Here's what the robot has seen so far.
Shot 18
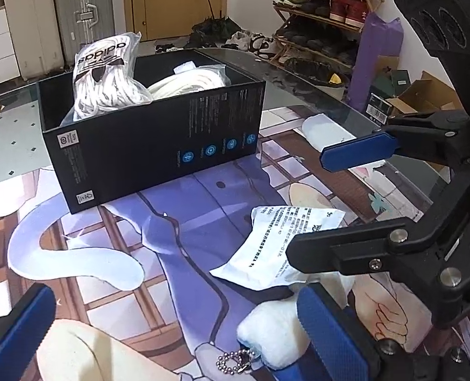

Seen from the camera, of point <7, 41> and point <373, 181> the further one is point <7, 41>.
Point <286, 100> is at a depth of 405 millimeters.
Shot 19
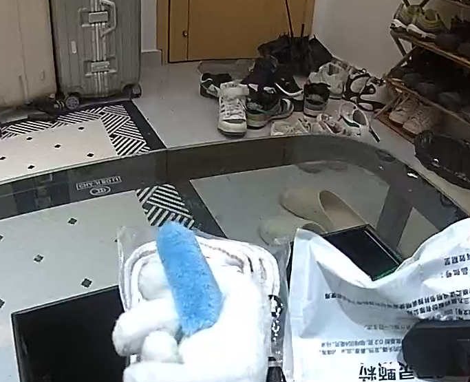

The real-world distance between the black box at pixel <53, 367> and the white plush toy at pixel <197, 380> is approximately 93 millimeters.
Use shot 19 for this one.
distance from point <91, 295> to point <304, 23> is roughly 2538 millimeters
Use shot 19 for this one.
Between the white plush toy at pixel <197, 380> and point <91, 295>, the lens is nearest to the white plush toy at pixel <197, 380>.
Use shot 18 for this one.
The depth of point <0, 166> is 231 millimeters.
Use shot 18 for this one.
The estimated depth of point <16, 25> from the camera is 1097 millimeters.
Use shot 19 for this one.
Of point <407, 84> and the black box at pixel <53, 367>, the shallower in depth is the black box at pixel <53, 367>.
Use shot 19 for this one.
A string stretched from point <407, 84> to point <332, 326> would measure 1702 millimeters.
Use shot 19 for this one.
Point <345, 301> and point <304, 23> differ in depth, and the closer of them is point <345, 301>.
